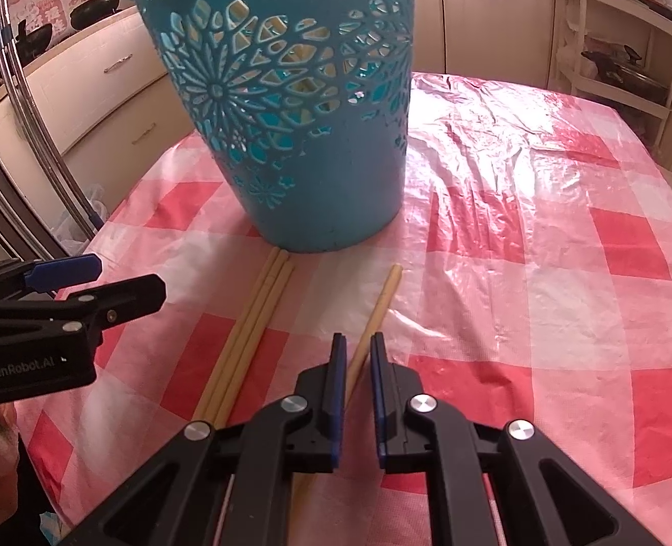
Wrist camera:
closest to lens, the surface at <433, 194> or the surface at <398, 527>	The surface at <398, 527>.
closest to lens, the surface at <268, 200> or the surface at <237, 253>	The surface at <268, 200>.
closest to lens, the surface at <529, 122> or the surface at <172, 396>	The surface at <172, 396>.
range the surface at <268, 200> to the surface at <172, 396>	10.8 cm.
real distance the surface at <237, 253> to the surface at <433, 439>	15.2 cm.
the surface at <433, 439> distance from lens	6.6 cm.
